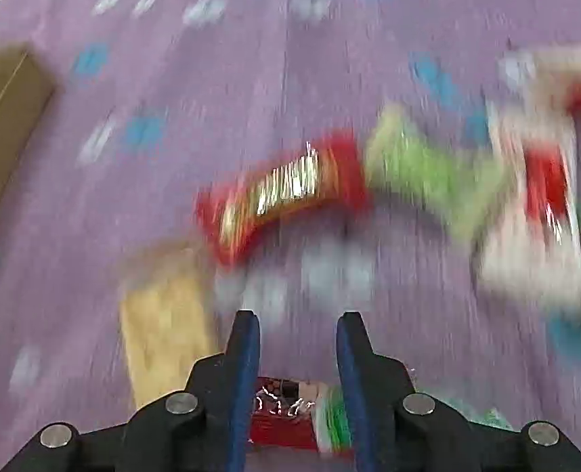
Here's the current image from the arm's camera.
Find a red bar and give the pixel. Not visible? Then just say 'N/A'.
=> (283,195)
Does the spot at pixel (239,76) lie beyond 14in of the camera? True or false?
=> False
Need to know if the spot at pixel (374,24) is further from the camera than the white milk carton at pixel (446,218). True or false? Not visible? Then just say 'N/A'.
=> N/A
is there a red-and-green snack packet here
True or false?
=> True
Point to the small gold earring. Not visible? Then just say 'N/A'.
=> N/A
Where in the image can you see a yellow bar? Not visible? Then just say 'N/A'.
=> (164,323)
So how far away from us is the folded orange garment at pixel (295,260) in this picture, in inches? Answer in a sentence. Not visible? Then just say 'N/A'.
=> N/A
